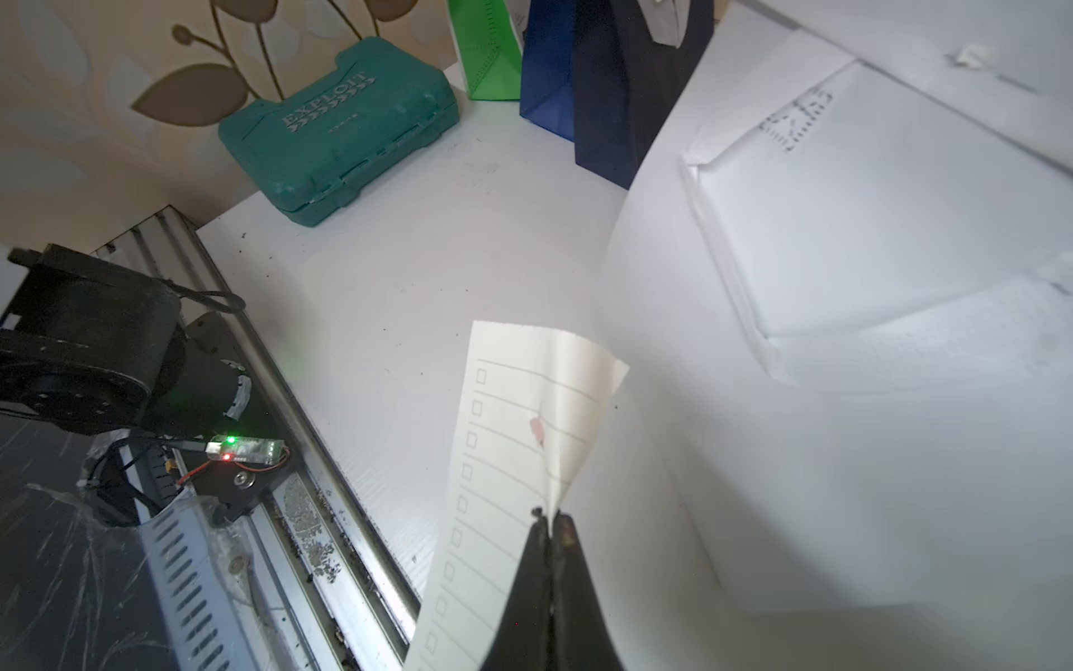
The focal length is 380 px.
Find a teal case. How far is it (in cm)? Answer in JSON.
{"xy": [337, 127], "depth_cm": 44.0}
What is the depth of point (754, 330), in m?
0.18
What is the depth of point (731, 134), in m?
0.18
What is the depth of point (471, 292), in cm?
36.9
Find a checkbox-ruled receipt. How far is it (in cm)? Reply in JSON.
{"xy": [510, 464], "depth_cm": 11.7}
